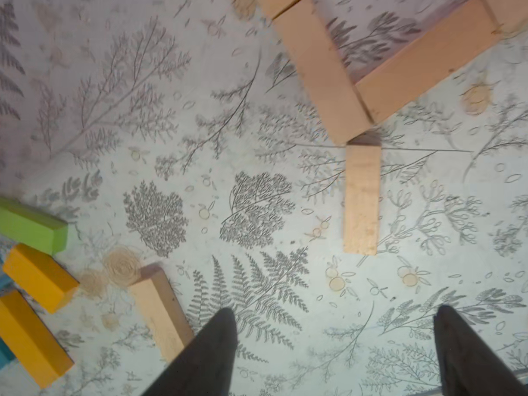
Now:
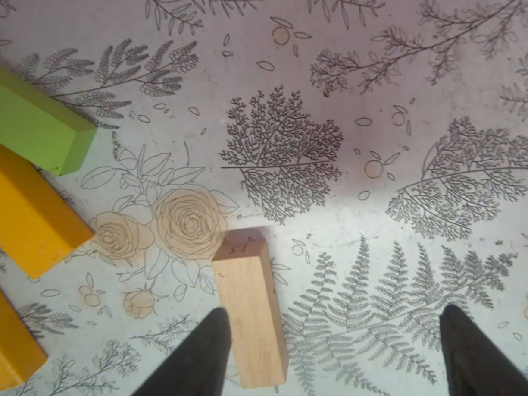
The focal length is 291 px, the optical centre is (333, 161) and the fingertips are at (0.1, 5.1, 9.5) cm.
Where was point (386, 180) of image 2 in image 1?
[213, 218]
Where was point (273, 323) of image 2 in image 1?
[170, 319]
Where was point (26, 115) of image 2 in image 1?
[32, 227]
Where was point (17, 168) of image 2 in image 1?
[35, 255]
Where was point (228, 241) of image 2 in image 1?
[143, 274]
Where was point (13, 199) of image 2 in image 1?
[34, 272]
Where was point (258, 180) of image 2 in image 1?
[148, 234]
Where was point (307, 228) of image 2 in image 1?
[181, 257]
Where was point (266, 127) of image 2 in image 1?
[143, 204]
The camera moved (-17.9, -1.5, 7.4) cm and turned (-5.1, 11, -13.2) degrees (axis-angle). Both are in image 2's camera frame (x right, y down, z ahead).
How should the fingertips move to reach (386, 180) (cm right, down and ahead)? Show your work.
Match in image 1: (213, 218)
Lens distortion: small
Corrected for the turn = (213, 218) rotated by (5.1, -11, 13.2) degrees = (135, 158)
Disparity in x = 135 - 386 = -251 px
Pixels from centre = 135 - 333 = -198 px
Depth = (focal length * move right - pixels from centre * move ahead) / disparity = (291 * (-17.9) - (-198) * 7.4) / (-251) = (-5208.9 - (-1465.2)) / (-251) = -3743.7 / (-251) = 14.9 cm
Right of the camera = (x - centre x) * depth / focal length = (386 - 333) * 14.9 / 291 = 2.7 cm
Down from the camera = (y - centre y) * depth / focal length = (180 - 161) * 14.9 / 291 = 1.0 cm
Offset = (right, down, depth) - fingertips = (2.7, 1.0, 14.9) - (0.1, 5.1, 9.5) = (2.6, -4.1, 5.4) cm
If I closed now, would that point be between the fingertips? no
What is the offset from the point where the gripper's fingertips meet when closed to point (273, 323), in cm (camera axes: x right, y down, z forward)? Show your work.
Match in image 1: (170, 319)
Lens distortion: small
Corrected for the turn = (170, 319) rotated by (5.1, -11, 13.2) degrees = (61, 256)
Disparity in x = 61 - 273 = -212 px
Pixels from centre = 61 - 333 = -272 px
Depth = (focal length * move right - pixels from centre * move ahead) / disparity = (291 * (-17.9) - (-272) * 7.4) / (-212) = (-5208.9 - (-2012.8)) / (-212) = -3196.1 / (-212) = 15.1 cm
Right of the camera ≈ -3.2 cm
Down from the camera ≈ 7.9 cm
Offset = (right, down, depth) - fingertips = (-3.2, 7.9, 15.1) - (0.1, 5.1, 9.5) = (-3.3, 2.8, 5.6) cm
If I closed now, would that point be between the fingertips? no
